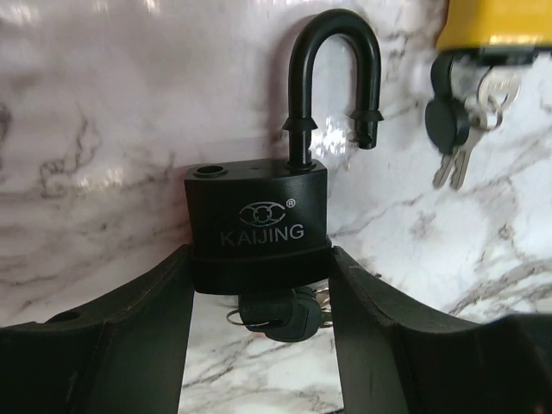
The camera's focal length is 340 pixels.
### Checking: how far is the spot at pixel 386,23 from my camera right now?
13.1 centimeters

### Tell me if the spot at pixel 423,249 is nearer to the camera than 40 centimeters. Return a boolean.
true

### Is the spot at pixel 442,221 at a shallower depth than the spot at pixel 279,170? Return a boolean.
false

### Does the spot at pixel 511,13 lie beyond 18 centimeters of the camera? Return a boolean.
false

